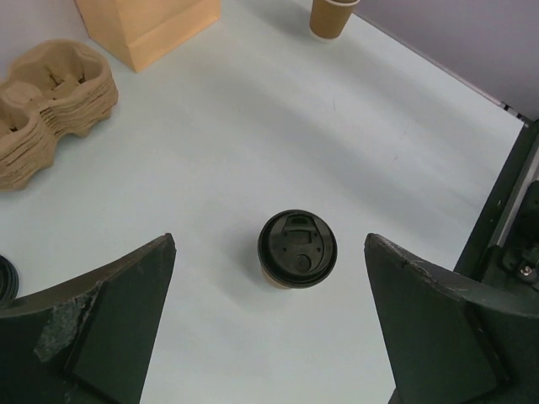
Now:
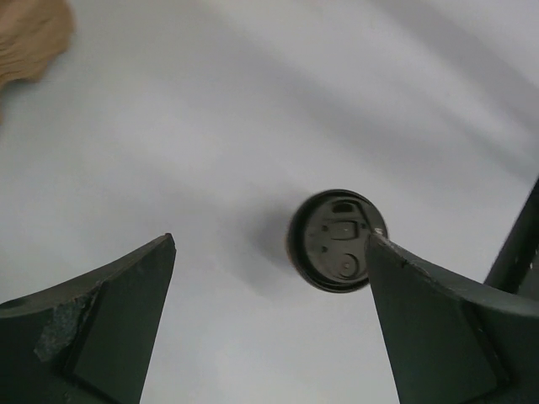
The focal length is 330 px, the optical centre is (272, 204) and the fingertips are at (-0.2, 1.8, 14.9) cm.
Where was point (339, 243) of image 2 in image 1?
[296, 246]
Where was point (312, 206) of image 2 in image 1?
[276, 220]
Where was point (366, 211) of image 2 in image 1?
[317, 224]
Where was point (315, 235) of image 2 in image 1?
[277, 238]
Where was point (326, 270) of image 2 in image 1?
[285, 265]
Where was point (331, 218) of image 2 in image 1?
[289, 228]
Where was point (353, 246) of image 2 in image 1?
[307, 248]
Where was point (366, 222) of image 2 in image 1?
[318, 232]
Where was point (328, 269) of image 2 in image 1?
[287, 265]
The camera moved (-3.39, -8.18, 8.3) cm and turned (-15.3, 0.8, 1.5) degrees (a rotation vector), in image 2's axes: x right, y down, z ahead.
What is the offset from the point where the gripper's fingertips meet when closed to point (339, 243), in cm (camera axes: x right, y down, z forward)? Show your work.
In image 1: (296, 246)
Lens distortion: small
Corrected for the turn = (296, 246) rotated by (15.3, -0.8, -1.5) degrees = (291, 157)
Disparity in y = 157 - 243 = -86 px
Pixels from centre = 157 - 204 = -47 px
Depth = (focal length * move down - pixels from centre * move ahead) / disparity = (330 * (-8.18) - (-47) * 8.3) / (-86) = (-2699.4 - (-390.1)) / (-86) = -2309.3 / (-86) = 26.9 cm
Right of the camera = (x - centre x) * depth / focal length = (339 - 272) * 26.9 / 330 = 5.5 cm
Down from the camera = (y - centre y) * depth / focal length = (243 - 204) * 26.9 / 330 = 3.2 cm
From the fingertips = (right, down, depth) - fingertips = (5.5, 3.2, 26.9) - (-0.2, 1.8, 14.9) = (5.7, 1.4, 12.0) cm
Between the fingers? no
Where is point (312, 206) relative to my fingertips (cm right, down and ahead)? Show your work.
In image 1: (276, 220)
Lens distortion: small
Corrected for the turn = (276, 220) rotated by (15.3, -0.8, -1.5) degrees = (271, 131)
Disparity in y = 131 - 206 = -75 px
Pixels from centre = 131 - 204 = -73 px
Depth = (focal length * move down - pixels from centre * move ahead) / disparity = (330 * (-8.18) - (-73) * 8.3) / (-75) = (-2699.4 - (-605.9)) / (-75) = -2093.5 / (-75) = 27.9 cm
Right of the camera = (x - centre x) * depth / focal length = (312 - 272) * 27.9 / 330 = 3.4 cm
Down from the camera = (y - centre y) * depth / focal length = (206 - 204) * 27.9 / 330 = 0.2 cm
From the fingertips = (right, down, depth) - fingertips = (3.4, 0.2, 27.9) - (-0.2, 1.8, 14.9) = (3.6, -1.6, 13.0) cm
Between the fingers? no
